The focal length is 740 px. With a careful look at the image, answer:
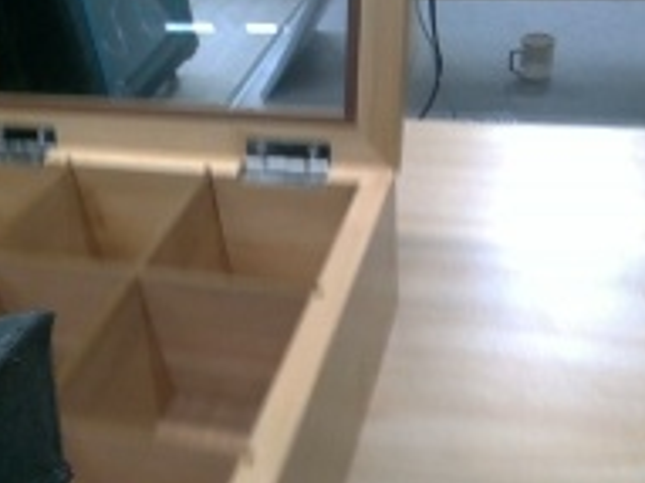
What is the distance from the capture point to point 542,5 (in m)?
2.29

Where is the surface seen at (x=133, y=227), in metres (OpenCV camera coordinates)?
(-0.088, -0.006, 0.341)

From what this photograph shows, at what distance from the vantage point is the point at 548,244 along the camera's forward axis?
372mm

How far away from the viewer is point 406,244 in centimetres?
38.4

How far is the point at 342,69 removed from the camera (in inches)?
12.16

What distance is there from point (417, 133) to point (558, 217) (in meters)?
0.12

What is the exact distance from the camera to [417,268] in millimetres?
366

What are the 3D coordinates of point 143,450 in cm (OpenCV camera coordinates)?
(-5.1, 6.0, 20.5)

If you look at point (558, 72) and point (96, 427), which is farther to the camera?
point (558, 72)

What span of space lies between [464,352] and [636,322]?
0.254 feet

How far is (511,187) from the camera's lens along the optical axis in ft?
1.36

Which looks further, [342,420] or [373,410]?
[373,410]

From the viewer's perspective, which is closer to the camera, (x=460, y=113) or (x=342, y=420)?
(x=342, y=420)

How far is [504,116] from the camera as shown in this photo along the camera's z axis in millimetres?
1817

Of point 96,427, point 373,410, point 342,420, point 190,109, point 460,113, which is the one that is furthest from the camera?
point 460,113

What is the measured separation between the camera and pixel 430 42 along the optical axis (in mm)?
1770

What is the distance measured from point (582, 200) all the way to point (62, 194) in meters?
0.27

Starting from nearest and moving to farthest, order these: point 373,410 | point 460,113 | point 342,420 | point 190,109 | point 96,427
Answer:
point 96,427
point 342,420
point 373,410
point 190,109
point 460,113

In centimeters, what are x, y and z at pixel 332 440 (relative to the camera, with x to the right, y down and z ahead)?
(0.3, 6.7, 24.3)

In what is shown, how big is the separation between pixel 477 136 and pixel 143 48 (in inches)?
8.60

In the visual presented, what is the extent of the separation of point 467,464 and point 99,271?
15.5 cm

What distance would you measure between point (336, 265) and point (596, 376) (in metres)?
0.12

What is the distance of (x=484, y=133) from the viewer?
0.47 m
